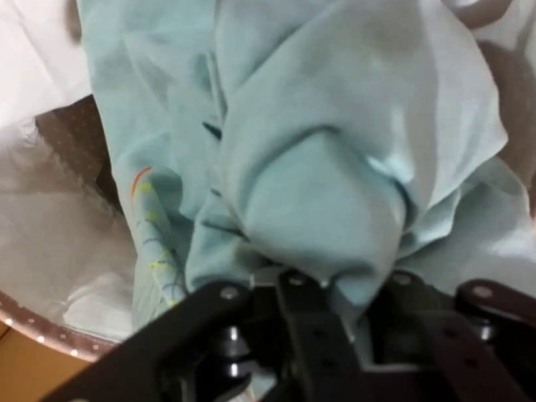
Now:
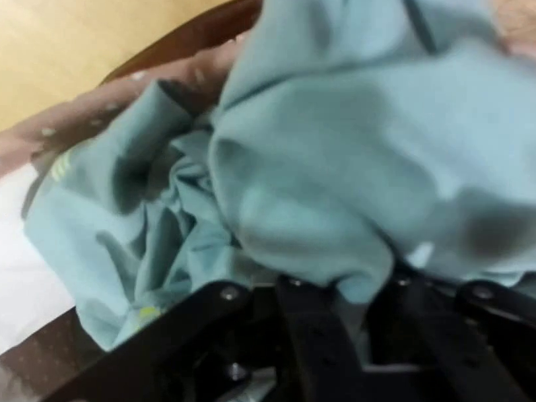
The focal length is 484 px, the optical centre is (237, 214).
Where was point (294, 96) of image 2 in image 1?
out of view
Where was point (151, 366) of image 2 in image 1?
on the gripper
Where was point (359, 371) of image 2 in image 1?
on the gripper
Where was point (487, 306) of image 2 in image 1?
on the gripper
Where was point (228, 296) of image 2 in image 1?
on the gripper
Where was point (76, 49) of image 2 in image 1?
out of view
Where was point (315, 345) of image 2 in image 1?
on the gripper
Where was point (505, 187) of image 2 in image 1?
out of view
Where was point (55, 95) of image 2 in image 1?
out of view
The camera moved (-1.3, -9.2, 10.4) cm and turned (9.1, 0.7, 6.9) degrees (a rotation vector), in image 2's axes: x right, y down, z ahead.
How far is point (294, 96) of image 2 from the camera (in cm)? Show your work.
Same point in image 1: out of view, so can't triangulate
Estimated depth ≈ 12.5 cm
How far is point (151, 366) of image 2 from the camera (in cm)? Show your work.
Same point in image 1: it moves with the camera, so can't triangulate
Estimated depth ≈ 9.4 cm
